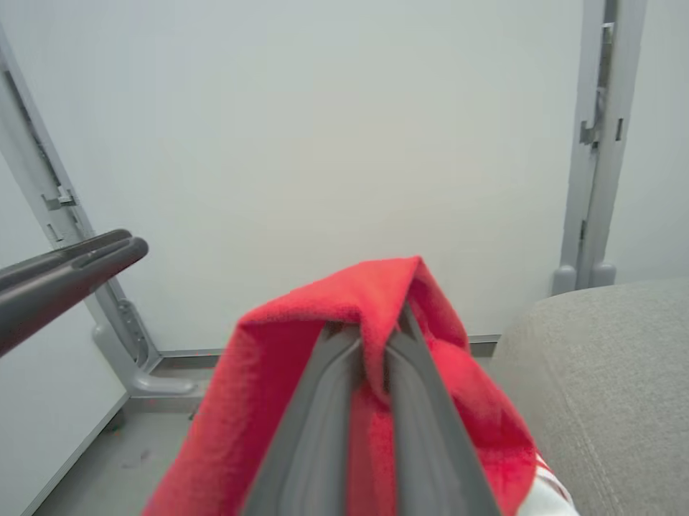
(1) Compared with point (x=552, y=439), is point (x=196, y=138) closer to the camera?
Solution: No.
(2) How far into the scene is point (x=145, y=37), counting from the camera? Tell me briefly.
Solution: Approximately 578 mm.
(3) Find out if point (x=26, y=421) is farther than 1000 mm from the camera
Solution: No.
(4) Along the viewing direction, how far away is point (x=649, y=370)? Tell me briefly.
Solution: Close to 279 mm.
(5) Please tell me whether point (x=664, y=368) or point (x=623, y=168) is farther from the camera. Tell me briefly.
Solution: Probably point (x=623, y=168).
